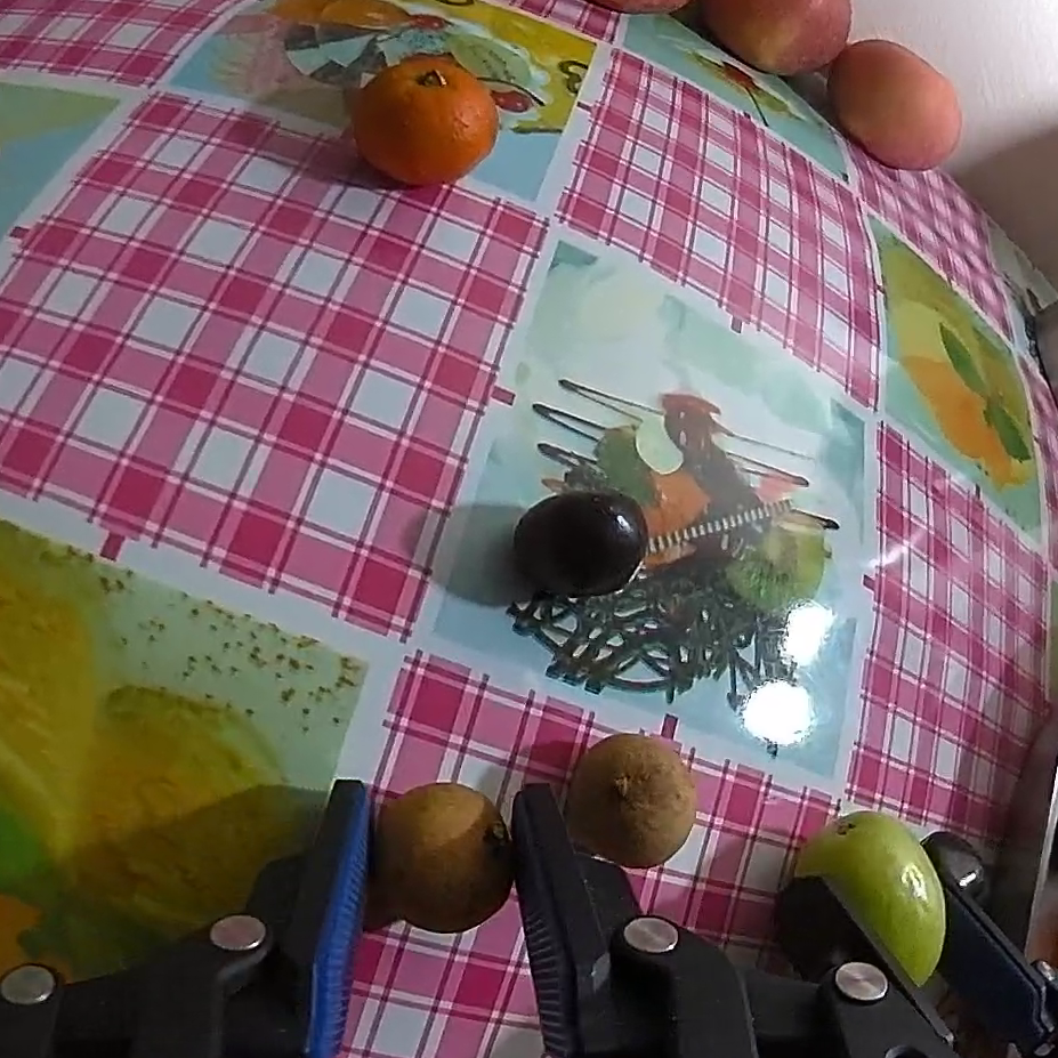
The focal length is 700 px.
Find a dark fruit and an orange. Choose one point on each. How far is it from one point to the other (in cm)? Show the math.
Dark fruit: at (578, 541), depth ~ 13.1 cm
Orange: at (425, 119), depth ~ 13.6 cm
Offset in the image plane ~ 10.8 cm
Depth offset = 13.6 - 13.1 = 0.5 cm
Total distance = sqrt(offset in the image plane**2 + depth offset**2) = sqrt(10.8**2 + 0.5**2) = 10.8 cm
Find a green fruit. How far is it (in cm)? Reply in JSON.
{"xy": [869, 856], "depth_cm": 12.4}
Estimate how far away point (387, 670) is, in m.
0.14
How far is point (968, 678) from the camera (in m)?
0.18
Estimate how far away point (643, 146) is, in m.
0.19
